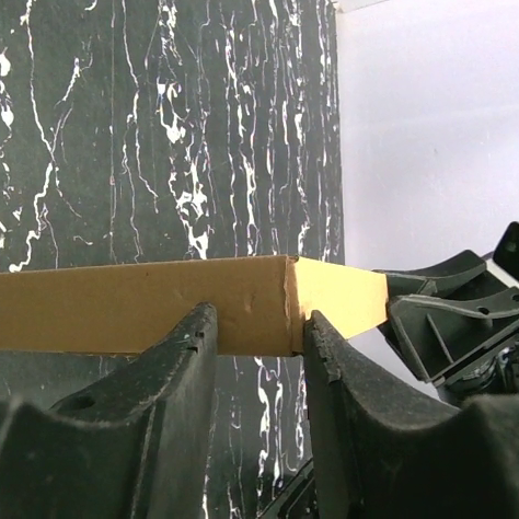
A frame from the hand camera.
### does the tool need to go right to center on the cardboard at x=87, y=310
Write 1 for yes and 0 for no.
0

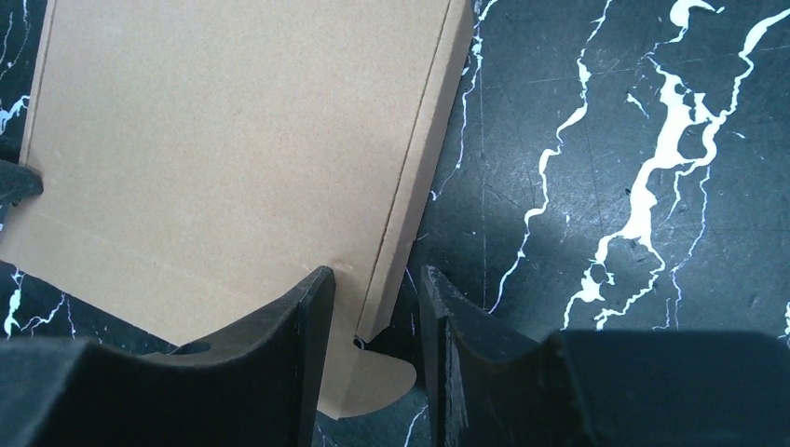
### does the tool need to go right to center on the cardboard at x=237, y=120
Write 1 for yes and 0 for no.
0

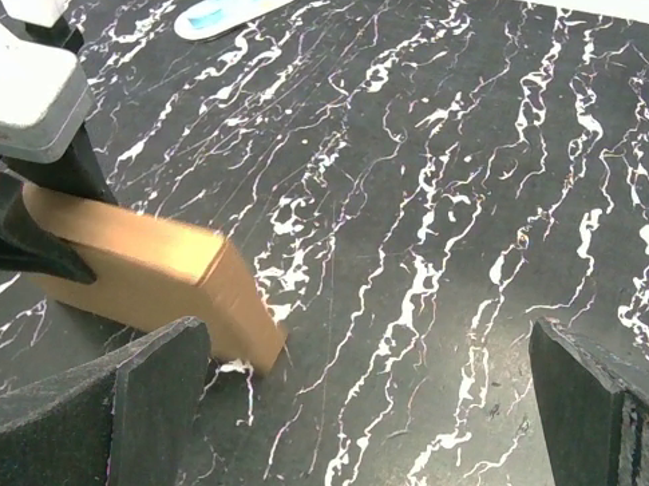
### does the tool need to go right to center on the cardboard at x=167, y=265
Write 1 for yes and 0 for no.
0

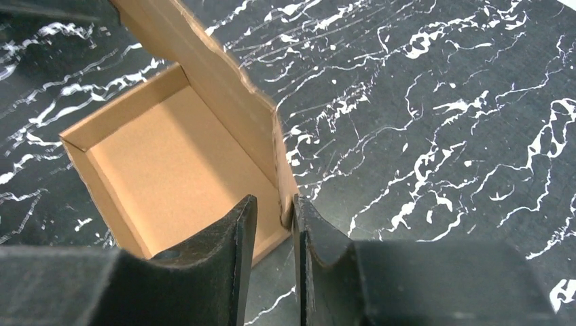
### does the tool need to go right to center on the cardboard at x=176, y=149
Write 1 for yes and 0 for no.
0

